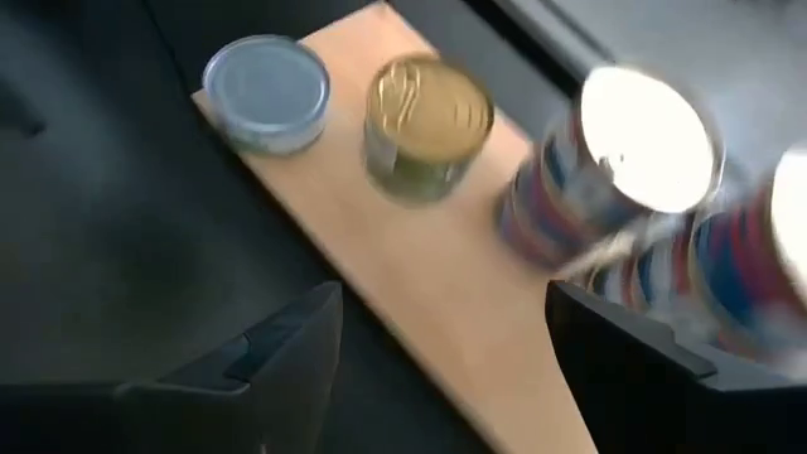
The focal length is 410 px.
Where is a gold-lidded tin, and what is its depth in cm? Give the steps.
Location: (430, 107)
Endpoints: (384, 191), (453, 67)
Apparent size = √((453 - 384)² + (191 - 67)²) = 142 px
Actual size ≈ 9.8 cm
Distance = focal length × actual size / apparent size = 410 × 9.8 / 142 = 28.3 cm
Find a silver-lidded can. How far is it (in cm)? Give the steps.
Location: (265, 80)
Endpoints: (207, 95), (329, 95)
Apparent size = 329 - 207 = 122 px
Actual size ≈ 8.5 cm
Distance = focal length × actual size / apparent size = 410 × 8.5 / 122 = 28.6 cm
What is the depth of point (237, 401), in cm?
5.4
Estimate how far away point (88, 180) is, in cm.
31.5
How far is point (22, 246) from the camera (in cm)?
28.9
